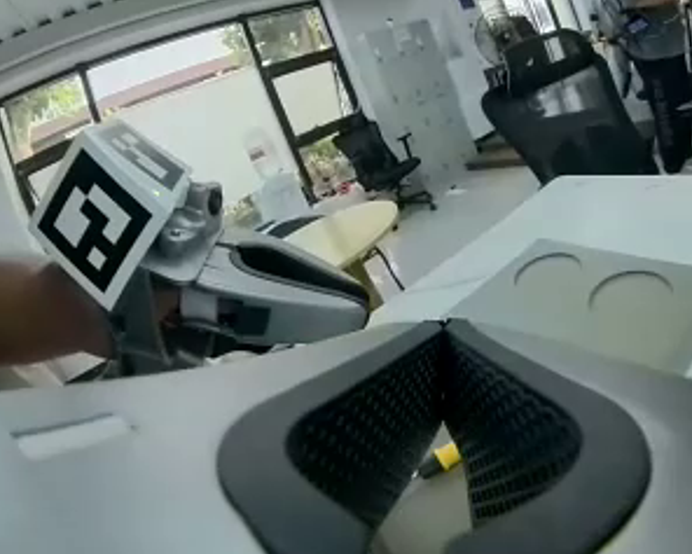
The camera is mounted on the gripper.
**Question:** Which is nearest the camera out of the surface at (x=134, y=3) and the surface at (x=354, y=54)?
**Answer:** surface at (x=134, y=3)

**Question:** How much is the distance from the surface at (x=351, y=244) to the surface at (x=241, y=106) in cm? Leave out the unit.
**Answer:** 306

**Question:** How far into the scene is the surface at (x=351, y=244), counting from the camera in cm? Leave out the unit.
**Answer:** 108

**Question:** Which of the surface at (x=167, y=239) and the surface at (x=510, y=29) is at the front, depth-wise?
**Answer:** surface at (x=167, y=239)

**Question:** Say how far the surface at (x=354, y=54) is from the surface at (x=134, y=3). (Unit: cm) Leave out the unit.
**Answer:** 226

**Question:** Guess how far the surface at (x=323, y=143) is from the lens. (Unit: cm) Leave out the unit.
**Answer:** 380

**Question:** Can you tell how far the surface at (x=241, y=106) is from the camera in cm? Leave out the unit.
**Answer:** 343

